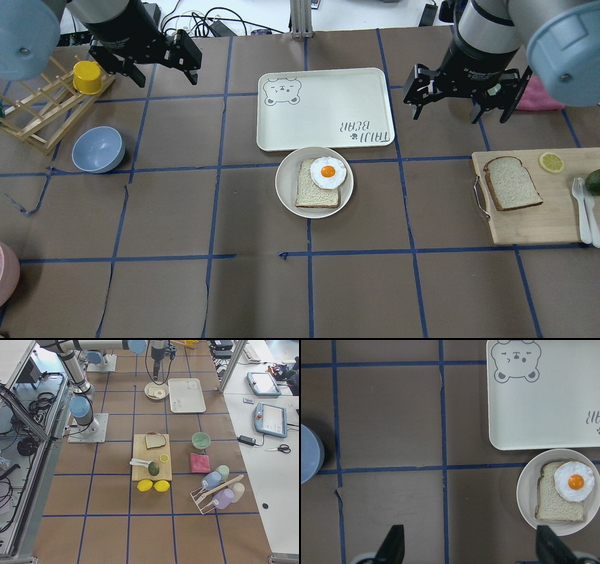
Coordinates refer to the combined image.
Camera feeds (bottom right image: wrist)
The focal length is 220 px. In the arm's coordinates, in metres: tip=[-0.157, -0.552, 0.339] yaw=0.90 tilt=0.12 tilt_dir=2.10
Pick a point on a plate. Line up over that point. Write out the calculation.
Plate: at (527, 494)
Where the gripper would land: (452, 477)
Error right in the image ≈ 0.174 m
Error up in the image ≈ -0.043 m
Image right, in the arm's axes = (cos(yaw), sin(yaw)) = (cos(0.90), sin(0.90)) = (0.622, 0.783)
Image up, in the arm's axes = (-sin(yaw), cos(yaw)) = (-0.783, 0.622)
Move = error right × image right + error up × image up = 0.174 × (0.622, 0.783) + (-0.043) × (-0.783, 0.622) = (0.142, 0.109) m
Target = tip + move = (-0.157, -0.552) + (0.142, 0.109) = (-0.015, -0.443) m
Distance to move = √(0.142² + 0.109²) = 0.179 m
Lined up before moving (within 0.02 m)? 0.179 ≥ 0.02, so no
